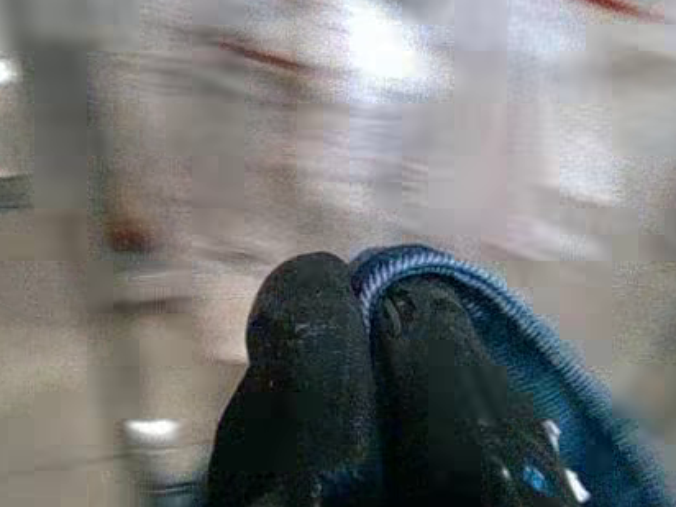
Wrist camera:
Estimate how far from the lens the spot at (376, 315) is. Answer in a sentence.
That's 8.3 centimeters.
Taking the spot at (475, 402) as the closer one, how much farther is the spot at (514, 258)? Answer in a sentence.
The spot at (514, 258) is farther by 51.6 centimeters.
depth of the spot at (374, 356)
Tell me briefly.
7.7 centimeters from the camera.
Quick one: depth of the spot at (338, 125)? Tell me briefly.
Somewhere near 47.8 centimeters.
